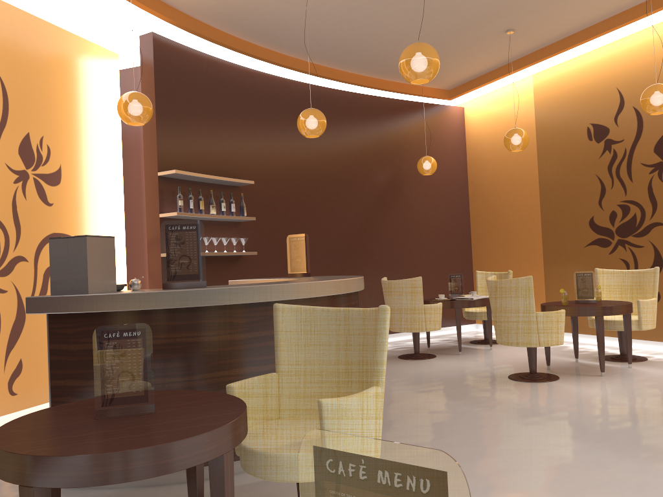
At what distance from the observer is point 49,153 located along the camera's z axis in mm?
5740

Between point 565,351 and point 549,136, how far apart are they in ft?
10.2

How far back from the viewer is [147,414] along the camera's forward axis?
6.96 ft

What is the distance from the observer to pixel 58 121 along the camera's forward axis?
231 inches

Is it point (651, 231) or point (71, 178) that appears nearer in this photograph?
point (71, 178)

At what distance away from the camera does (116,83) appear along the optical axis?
6.70m

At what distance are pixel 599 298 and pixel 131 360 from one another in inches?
213

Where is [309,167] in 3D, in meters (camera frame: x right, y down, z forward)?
(-0.31, -1.14, 8.08)

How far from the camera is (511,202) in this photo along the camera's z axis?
352 inches

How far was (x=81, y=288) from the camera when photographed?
3313 millimetres

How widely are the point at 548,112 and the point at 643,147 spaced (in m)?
1.60

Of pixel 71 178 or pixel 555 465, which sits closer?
pixel 555 465

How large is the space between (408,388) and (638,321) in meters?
2.71

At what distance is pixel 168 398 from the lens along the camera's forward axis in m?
2.38

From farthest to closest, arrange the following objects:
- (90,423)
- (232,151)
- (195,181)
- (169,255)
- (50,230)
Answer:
(232,151)
(195,181)
(50,230)
(169,255)
(90,423)

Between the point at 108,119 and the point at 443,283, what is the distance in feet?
18.5

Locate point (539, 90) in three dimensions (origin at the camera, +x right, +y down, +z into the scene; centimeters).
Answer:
(304, -231, 838)

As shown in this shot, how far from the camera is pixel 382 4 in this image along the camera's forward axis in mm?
6236

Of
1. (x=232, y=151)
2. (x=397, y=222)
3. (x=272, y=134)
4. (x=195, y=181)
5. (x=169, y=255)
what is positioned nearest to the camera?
(x=169, y=255)

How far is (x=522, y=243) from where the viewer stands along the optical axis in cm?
874

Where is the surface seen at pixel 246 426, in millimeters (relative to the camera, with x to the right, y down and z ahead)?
(-314, 657, 2114)

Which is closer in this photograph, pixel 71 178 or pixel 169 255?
pixel 169 255

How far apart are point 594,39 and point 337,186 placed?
3824 millimetres
